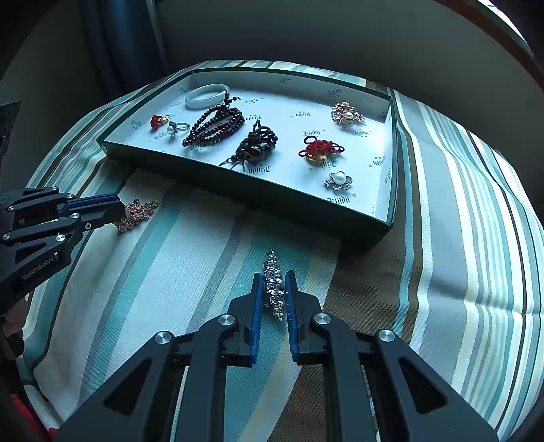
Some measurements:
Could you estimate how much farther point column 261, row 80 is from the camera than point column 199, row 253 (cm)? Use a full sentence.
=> The depth of point column 261, row 80 exceeds that of point column 199, row 253 by 11.4 centimetres.
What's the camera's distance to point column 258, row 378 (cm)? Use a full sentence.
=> Along the camera's viewing axis, point column 258, row 378 is 10.0 centimetres out.
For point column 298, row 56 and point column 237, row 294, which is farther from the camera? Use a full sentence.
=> In terms of distance to the camera, between point column 298, row 56 and point column 237, row 294 the larger belongs to point column 298, row 56.
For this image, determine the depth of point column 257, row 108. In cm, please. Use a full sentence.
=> Looking through the camera, point column 257, row 108 is about 23.5 centimetres away.
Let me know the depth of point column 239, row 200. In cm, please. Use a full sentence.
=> The estimated depth of point column 239, row 200 from the camera is 15.8 centimetres.
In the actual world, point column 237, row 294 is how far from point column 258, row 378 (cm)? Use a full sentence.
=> Point column 237, row 294 and point column 258, row 378 are 5.6 centimetres apart.
